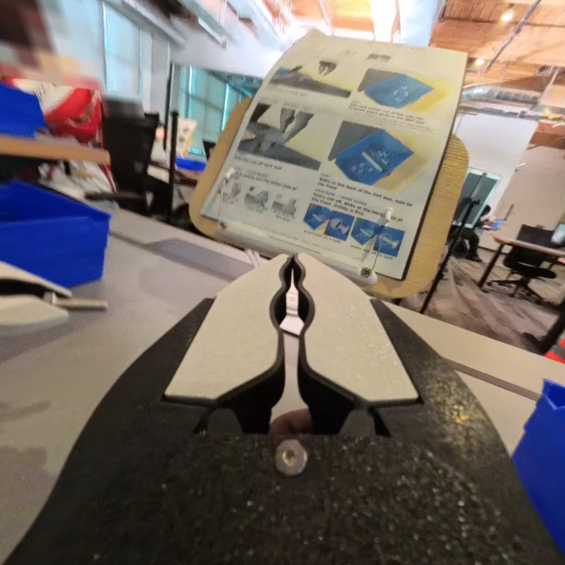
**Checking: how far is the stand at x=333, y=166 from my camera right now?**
~0.347 m

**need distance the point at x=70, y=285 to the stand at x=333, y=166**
~0.397 m

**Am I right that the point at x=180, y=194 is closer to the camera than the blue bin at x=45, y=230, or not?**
no

